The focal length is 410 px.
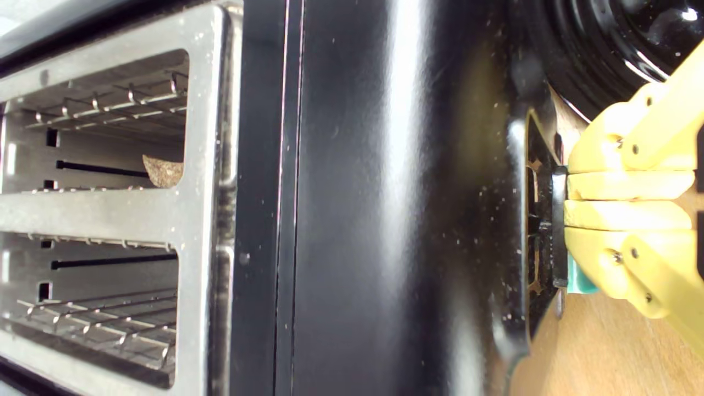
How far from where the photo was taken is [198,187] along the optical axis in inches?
6.27

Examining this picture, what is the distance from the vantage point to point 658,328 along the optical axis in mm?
311

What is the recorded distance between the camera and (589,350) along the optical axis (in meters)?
0.335

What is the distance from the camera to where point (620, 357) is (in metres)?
0.323

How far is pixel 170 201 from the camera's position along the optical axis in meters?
0.169

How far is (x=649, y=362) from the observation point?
0.312m

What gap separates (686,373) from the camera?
0.297m

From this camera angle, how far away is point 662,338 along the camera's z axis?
1.012ft

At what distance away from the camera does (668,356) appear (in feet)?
1.001
